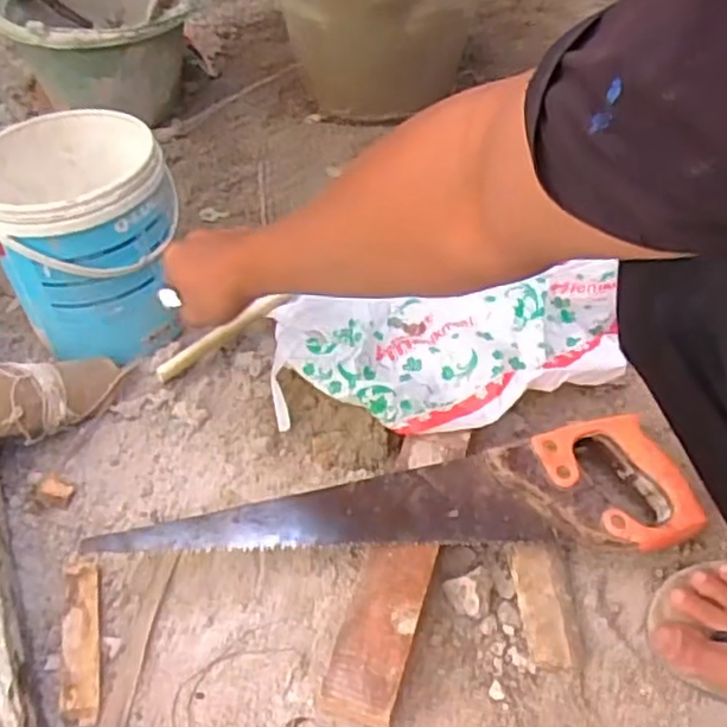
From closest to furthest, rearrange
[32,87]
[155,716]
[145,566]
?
[155,716] < [145,566] < [32,87]

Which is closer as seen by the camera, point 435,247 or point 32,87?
point 435,247

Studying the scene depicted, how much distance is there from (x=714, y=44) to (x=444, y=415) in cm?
44.3

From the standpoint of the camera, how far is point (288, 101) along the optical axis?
1.008 metres

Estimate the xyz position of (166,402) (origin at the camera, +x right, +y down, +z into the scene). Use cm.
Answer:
(-18.7, 3.7, 71.5)

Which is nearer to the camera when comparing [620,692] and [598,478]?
[620,692]

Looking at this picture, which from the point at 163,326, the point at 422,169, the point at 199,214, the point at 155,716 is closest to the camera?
the point at 422,169

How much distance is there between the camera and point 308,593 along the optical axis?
0.581 m

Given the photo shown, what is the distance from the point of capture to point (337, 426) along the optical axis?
665 mm

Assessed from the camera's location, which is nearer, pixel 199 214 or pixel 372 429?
pixel 372 429

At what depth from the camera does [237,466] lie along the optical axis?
0.662 meters

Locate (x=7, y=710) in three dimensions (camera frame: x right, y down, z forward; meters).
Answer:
(-0.229, 0.224, 0.481)

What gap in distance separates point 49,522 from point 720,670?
0.529 metres

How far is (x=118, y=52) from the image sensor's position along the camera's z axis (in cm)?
85.8

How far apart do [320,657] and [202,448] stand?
0.716ft

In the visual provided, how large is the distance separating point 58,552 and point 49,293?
23.4 centimetres

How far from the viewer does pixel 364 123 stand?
95.0 cm

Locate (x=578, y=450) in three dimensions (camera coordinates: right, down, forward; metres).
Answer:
(0.180, 0.073, 0.642)

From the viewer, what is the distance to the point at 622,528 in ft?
1.881

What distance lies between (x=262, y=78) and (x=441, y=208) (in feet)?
2.589

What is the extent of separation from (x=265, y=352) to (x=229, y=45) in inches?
22.95

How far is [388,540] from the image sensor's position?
1.873 feet

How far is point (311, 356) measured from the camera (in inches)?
26.02
